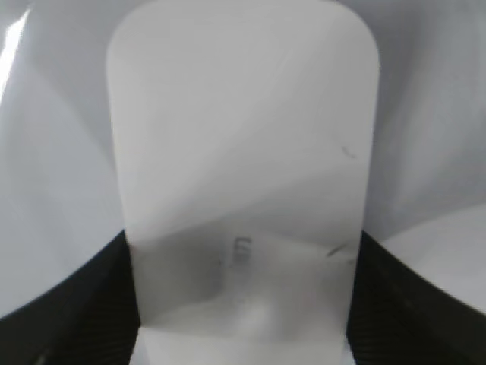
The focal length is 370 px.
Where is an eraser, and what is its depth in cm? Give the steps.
Location: (244, 151)
Edge pixels: (118, 182), (367, 182)
Span in the image = 367 − 118 = 249 px
Real span ≈ 6.0 cm
Depth = focal length × real span / span in the image = 370 × 6.0 / 249 = 8.9 cm
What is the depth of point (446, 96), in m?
0.104
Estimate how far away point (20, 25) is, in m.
0.112
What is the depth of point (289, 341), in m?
0.106
